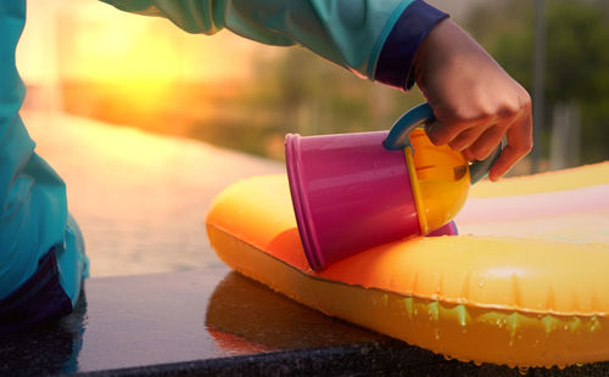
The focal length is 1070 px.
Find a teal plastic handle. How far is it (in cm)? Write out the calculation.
Pixel: (422, 119)
Edges: (396, 122), (490, 167)
Size in pixels = √((490 − 396)² + (167 − 122)²) = 104 px
True size ≈ 7.1 cm
Depth = focal length × true size / size in pixels = 1070 × 7.1 / 104 = 73.0 cm
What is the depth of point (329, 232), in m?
0.769
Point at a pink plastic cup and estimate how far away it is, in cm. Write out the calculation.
Pixel: (348, 193)
Edges: (292, 134), (390, 241)
Size in pixels = √((390 − 292)² + (241 − 134)²) = 145 px
True size ≈ 10.3 cm
Depth = focal length × true size / size in pixels = 1070 × 10.3 / 145 = 76.0 cm
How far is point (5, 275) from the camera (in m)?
0.740
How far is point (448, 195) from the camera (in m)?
0.756
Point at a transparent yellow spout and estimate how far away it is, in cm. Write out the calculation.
Pixel: (436, 181)
Edges: (422, 129), (443, 224)
Size in pixels = √((443 − 422)² + (224 − 129)²) = 97 px
True size ≈ 6.9 cm
Depth = focal length × true size / size in pixels = 1070 × 6.9 / 97 = 76.1 cm
